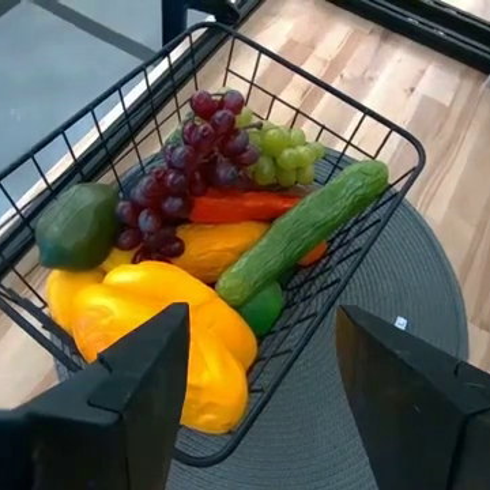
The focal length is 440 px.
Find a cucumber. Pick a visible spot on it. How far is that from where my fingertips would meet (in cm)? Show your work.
Where the fingertips would meet: pixel (271, 326), depth: about 11.0 cm
Cucumber: pixel (325, 210), depth: about 32.7 cm
Ahead = object depth - fingertip depth = 32.7 - 11.0 = 21.7 cm
Right of the fingertips: about 6.1 cm
Down from the fingertips: about -4.8 cm
Distance = sqrt(ahead^2 + right^2 + down^2) = sqrt(21.7^2 + 6.1^2 + (-4.8)^2) = 23.0 cm
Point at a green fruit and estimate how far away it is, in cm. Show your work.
Position in the image: (78, 223)
Edge pixels: (76, 185), (76, 270)
Span in the image = 270 - 185 = 85 px
True span: about 6.3 cm
Depth = focal length * true span / span in the image = 440 * 6.3 / 85 = 32.6 cm
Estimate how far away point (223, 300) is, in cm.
32.0
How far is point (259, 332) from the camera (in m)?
0.339
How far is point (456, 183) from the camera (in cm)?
47.5
